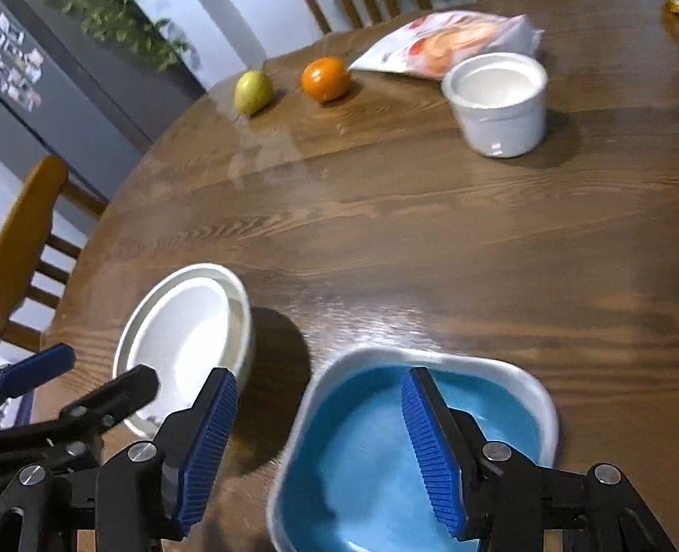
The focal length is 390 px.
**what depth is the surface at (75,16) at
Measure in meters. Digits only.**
0.88

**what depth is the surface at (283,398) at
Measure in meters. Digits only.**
0.27

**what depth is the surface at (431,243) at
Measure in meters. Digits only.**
0.29

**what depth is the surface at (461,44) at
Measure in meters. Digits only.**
0.33

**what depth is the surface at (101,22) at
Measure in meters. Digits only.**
0.95

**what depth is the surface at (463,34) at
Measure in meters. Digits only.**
0.34

